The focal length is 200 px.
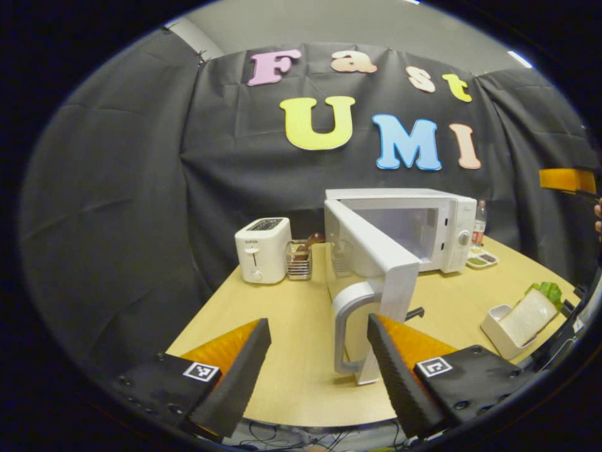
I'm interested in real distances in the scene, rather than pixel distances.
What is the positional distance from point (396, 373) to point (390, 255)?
10.8cm

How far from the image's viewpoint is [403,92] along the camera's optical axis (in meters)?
0.72

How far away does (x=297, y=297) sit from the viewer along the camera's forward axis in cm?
51.6

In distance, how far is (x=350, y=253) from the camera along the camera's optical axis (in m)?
0.24

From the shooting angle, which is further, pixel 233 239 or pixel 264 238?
pixel 233 239

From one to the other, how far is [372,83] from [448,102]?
0.49m

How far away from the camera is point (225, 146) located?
808 mm

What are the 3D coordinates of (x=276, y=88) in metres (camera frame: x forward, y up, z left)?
(0.754, 0.761, 0.136)

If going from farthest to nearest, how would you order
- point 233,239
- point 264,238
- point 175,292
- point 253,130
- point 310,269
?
point 233,239, point 253,130, point 175,292, point 310,269, point 264,238

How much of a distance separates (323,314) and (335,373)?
7.51 inches

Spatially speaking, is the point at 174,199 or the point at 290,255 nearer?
the point at 290,255

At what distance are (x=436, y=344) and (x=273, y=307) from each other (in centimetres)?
45.3

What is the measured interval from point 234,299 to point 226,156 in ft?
2.23

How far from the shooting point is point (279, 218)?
0.73 meters

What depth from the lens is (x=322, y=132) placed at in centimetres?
81.7

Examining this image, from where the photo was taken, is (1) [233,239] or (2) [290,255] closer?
(2) [290,255]

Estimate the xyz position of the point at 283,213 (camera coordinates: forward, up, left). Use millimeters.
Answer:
(869, 61, 78)

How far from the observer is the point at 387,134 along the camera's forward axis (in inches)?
31.36

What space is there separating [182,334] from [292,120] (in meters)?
0.97

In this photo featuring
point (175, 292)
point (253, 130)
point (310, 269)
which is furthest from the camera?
point (253, 130)

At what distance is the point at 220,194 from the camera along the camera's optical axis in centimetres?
85.8

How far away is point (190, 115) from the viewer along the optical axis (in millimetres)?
761

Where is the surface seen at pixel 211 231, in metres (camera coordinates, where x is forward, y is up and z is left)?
(0.911, -0.028, 0.437)
